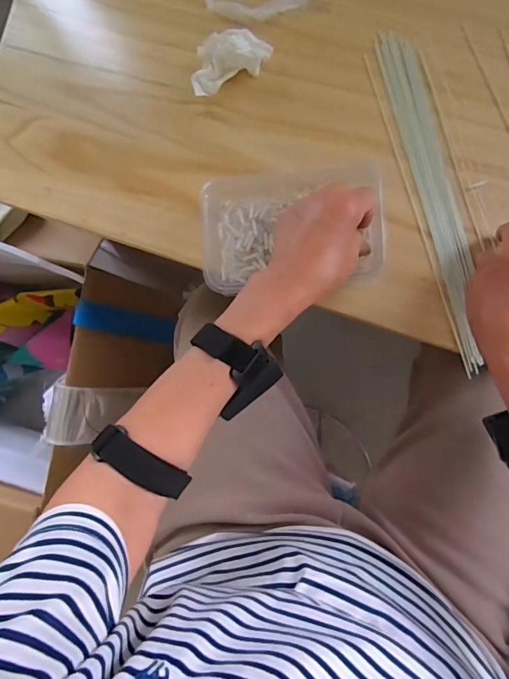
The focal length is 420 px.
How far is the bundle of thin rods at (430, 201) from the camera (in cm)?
44.0
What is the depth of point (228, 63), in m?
0.43
